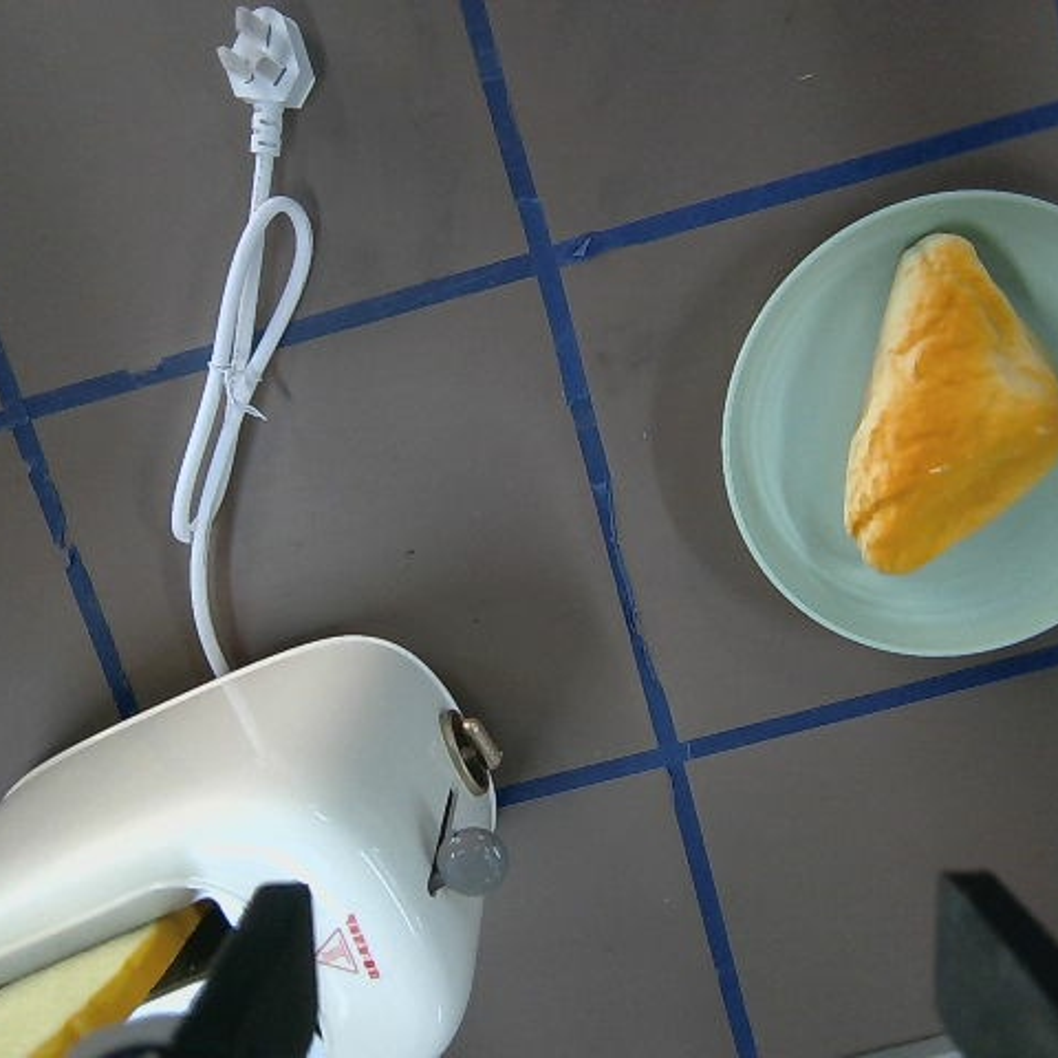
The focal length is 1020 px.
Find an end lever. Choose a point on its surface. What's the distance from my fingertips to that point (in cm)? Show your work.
Where the fingertips would meet: at (619, 905), depth ≈ 16.0 cm
End lever: at (470, 860), depth ≈ 34.9 cm
Ahead = object depth - fingertip depth = 34.9 - 16.0 = 18.9 cm
Right of the fingertips ≈ -3.8 cm
Down from the fingertips ≈ 5.6 cm
Total distance = sqrt(ahead^2 + right^2 + down^2) = sqrt(18.9^2 + (-3.8)^2 + 5.6^2) = 20.1 cm
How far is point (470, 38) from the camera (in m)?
0.43
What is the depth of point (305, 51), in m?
0.42
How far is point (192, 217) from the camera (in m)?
0.44
